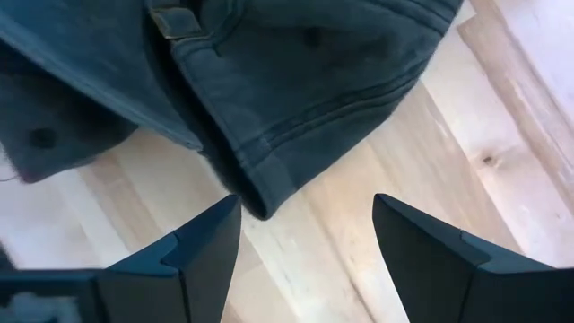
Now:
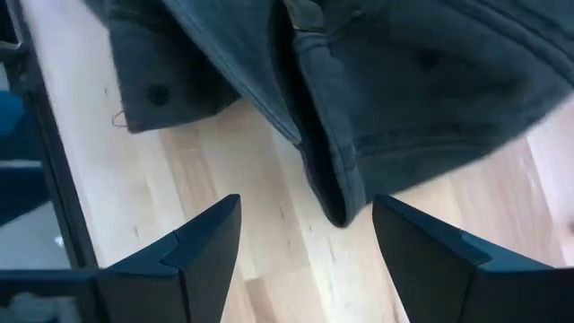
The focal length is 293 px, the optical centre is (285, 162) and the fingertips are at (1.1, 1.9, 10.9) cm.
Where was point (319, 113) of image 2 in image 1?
[213, 115]
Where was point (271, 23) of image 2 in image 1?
[146, 39]
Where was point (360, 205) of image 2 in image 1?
[283, 193]
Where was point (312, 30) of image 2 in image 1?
[188, 35]
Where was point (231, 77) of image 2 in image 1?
[108, 102]
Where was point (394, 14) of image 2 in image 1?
[257, 3]
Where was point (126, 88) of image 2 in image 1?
[5, 140]
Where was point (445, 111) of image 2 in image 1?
[341, 82]
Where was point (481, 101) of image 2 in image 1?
[367, 64]
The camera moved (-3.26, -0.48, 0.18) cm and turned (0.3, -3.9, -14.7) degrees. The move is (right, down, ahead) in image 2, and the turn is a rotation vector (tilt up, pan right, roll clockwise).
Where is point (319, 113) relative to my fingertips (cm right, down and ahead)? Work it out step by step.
In image 1: (213, 115)
Lens distortion: small
Corrected for the turn = (213, 115) rotated by (-0.3, 3.9, 14.7) degrees = (247, 103)
Parallax in x = 247 − 319 = -72 px
Pixels from centre = 247 − 285 = -38 px
Depth = (focal length × move right − pixels from centre × move ahead) / parallax = (293 × (-3.26) − (-38) × 0.18) / (-72) = (-955.18 − (-6.84)) / (-72) = -948.34 / (-72) = 13.2 cm
Right of the camera = (x − centre x) × depth / focal length = (319 − 285) × 13.2 / 293 = 1.5 cm
Down from the camera = (y − centre y) × depth / focal length = (113 − 162) × 13.2 / 293 = -2.2 cm
Offset = (right, down, depth) − fingertips = (1.5, -2.2, 13.2) − (1.1, 1.9, 10.9) = (0.4, -4.1, 2.3) cm
Between the fingers? no
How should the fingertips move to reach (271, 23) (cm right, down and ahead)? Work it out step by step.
In image 1: (146, 39)
Lens distortion: small
Corrected for the turn = (146, 39) rotated by (-0.3, 3.9, 14.7) degrees = (204, 16)
Parallax in x = 204 − 271 = -67 px
Pixels from centre = 204 − 285 = -81 px
Depth = (focal length × move right − pixels from centre × move ahead) / parallax = (293 × (-3.26) − (-81) × 0.18) / (-67) = (-955.18 − (-14.58)) / (-67) = -940.6 / (-67) = 14.0 cm
Right of the camera = (x − centre x) × depth / focal length = (271 − 285) × 14.0 / 293 = -0.7 cm
Down from the camera = (y − centre y) × depth / focal length = (23 − 162) × 14.0 / 293 = -6.6 cm
Offset = (right, down, depth) − fingertips = (-0.7, -6.6, 14.0) − (1.1, 1.9, 10.9) = (-1.8, -8.5, 3.1) cm
Between the fingers? no
